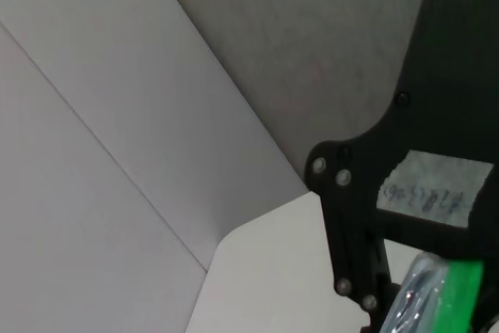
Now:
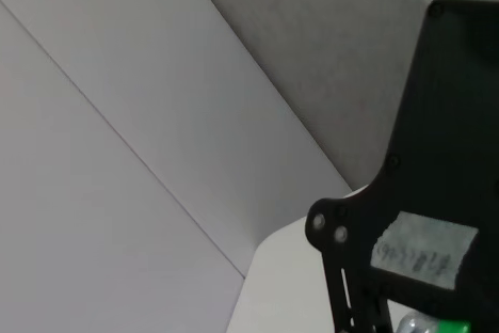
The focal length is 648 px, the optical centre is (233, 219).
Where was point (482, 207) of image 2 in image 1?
[497, 142]
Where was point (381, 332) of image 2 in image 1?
[381, 281]
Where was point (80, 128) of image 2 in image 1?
[41, 113]
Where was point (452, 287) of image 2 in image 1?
[465, 225]
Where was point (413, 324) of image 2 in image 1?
[424, 265]
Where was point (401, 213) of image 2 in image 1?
[410, 152]
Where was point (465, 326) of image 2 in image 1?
[478, 265]
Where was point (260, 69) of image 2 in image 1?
[223, 68]
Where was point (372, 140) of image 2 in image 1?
hidden
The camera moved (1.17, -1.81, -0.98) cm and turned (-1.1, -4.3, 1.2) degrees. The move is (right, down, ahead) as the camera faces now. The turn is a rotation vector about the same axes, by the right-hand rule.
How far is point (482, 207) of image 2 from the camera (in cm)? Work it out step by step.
In image 1: (497, 142)
Lens distortion: small
Without the rotation = (497, 142) rotated by (1.1, 4.3, -1.2) degrees = (554, 120)
Shift in y = 120 - 207 = -87 px
Pixels from centre = 120 - 219 = -99 px
Depth = (focal length · move down - pixels from centre · move ahead) / shift = (648 · (-1.81) - (-99) · (-0.98)) / (-87) = (-1172.88 - 97.02) / (-87) = -1269.9 / (-87) = 14.6 cm
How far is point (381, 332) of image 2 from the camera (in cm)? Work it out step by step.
In image 1: (381, 281)
Lens distortion: small
Without the rotation = (381, 281) rotated by (1.1, 4.3, -1.2) degrees = (434, 266)
Shift in y = 266 - 332 = -66 px
Pixels from centre = 266 - 219 = 47 px
Depth = (focal length · move down - pixels from centre · move ahead) / shift = (648 · (-1.81) - 47 · (-0.98)) / (-66) = (-1172.88 - (-46.06)) / (-66) = -1126.82 / (-66) = 17.1 cm
